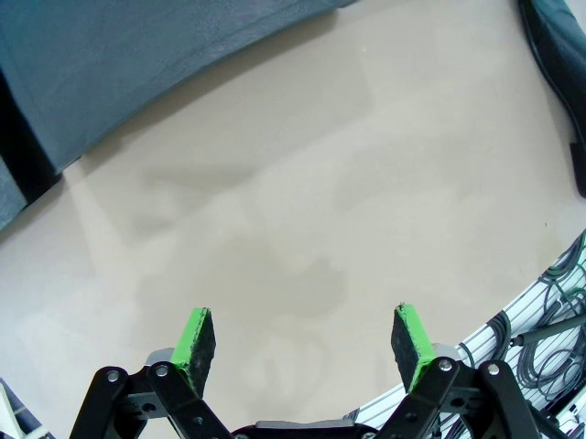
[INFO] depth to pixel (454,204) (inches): 10.0
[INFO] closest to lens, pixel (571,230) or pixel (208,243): pixel (208,243)
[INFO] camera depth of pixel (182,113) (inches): 8.6
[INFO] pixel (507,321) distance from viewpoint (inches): 17.0
